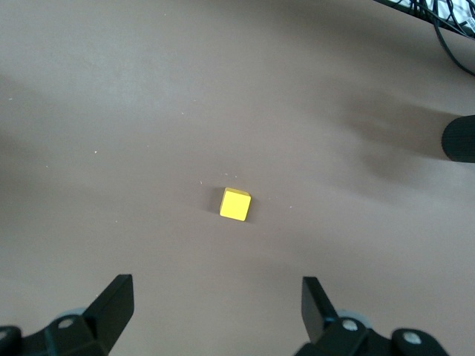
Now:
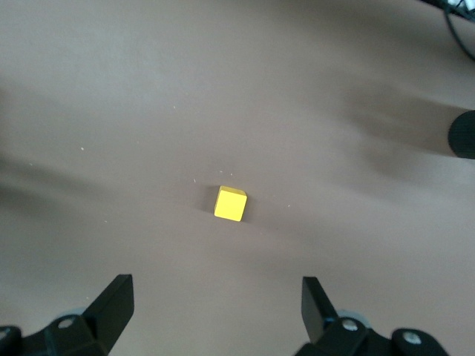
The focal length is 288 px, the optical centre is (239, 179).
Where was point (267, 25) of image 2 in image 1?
[270, 37]
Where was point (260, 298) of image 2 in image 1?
[263, 297]
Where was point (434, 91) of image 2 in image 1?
[427, 98]
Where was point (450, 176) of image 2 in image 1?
[445, 179]
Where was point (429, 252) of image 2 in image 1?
[427, 253]
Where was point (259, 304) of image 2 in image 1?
[262, 303]
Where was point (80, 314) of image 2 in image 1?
on the gripper
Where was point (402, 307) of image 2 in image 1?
[402, 307]
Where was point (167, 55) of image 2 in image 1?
[176, 65]
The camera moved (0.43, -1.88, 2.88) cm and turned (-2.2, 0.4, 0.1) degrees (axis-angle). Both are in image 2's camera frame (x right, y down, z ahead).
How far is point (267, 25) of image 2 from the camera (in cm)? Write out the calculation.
Same point in image 1: (270, 37)
Lens distortion: small
Without the rotation = (270, 37) rotated by (2.2, -0.4, -0.1) degrees = (268, 23)
Parallax in y = 23 − 25 = -2 px, too small to triangulate
Estimated depth ≈ 52.2 cm
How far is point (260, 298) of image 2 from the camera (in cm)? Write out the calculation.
Same point in image 1: (263, 297)
Lens distortion: small
Without the rotation = (263, 297) rotated by (2.2, -0.4, -0.1) degrees = (261, 284)
Parallax in y = 284 − 298 = -14 px
Pixels from centre = 284 − 179 = 105 px
Depth = (focal length × move down − pixels from centre × move ahead) / parallax = (288 × (-1.88) − 105 × 2.88) / (-14) = (-541.44 − 302.4) / (-14) = -843.84 / (-14) = 60.3 cm
